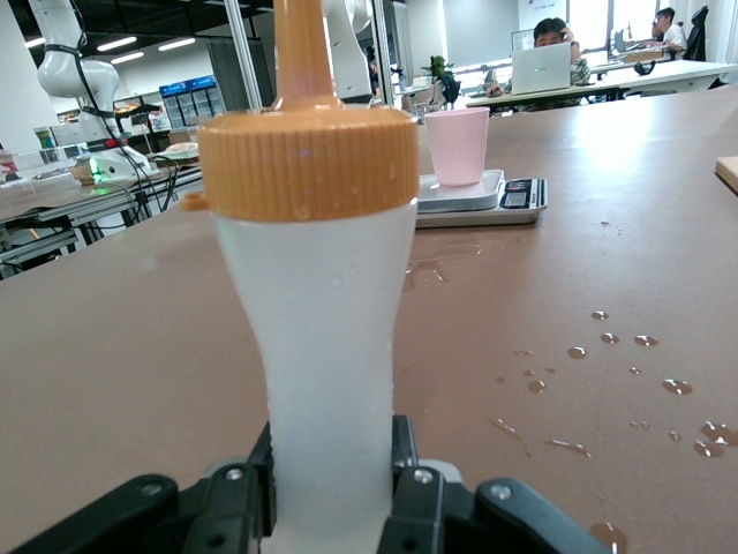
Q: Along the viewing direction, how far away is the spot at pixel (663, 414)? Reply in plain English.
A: I'd estimate 21.2 cm.
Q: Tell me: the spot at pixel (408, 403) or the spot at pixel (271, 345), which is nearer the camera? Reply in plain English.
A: Should be the spot at pixel (271, 345).
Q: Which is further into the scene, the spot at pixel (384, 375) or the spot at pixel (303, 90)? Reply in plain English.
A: The more distant is the spot at pixel (384, 375).
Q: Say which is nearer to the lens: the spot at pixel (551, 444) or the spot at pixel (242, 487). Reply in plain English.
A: The spot at pixel (242, 487) is closer.
